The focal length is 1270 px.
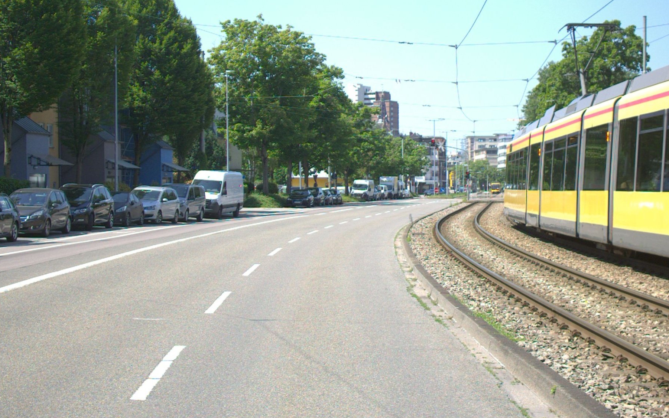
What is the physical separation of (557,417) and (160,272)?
43.4 ft

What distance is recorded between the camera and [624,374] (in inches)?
411

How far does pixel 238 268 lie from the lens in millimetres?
22360

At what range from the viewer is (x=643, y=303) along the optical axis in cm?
1667

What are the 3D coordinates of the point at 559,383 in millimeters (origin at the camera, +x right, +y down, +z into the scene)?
(1647, 1268, 9317)

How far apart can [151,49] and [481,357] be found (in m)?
62.6

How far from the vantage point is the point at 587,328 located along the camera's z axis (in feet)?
43.3

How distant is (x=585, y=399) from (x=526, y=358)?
2099 millimetres

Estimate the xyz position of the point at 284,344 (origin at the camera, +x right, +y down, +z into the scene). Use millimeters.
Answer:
(-481, 1301, 12300)

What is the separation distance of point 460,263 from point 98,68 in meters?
41.1

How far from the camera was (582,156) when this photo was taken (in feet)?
92.4

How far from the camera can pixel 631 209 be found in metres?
22.7

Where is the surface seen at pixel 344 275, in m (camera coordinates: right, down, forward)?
(0.17, 1.10, 21.11)

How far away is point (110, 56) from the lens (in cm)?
6529

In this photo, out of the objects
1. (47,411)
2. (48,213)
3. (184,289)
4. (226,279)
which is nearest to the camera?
(47,411)

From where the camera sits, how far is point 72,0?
52633mm

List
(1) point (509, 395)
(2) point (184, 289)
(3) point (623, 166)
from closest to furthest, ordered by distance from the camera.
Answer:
(1) point (509, 395)
(2) point (184, 289)
(3) point (623, 166)

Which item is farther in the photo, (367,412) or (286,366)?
(286,366)

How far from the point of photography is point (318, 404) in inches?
351

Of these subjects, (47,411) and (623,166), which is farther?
(623,166)

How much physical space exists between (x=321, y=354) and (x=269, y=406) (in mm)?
2673

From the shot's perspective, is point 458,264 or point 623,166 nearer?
point 623,166

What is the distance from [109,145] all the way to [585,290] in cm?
5229
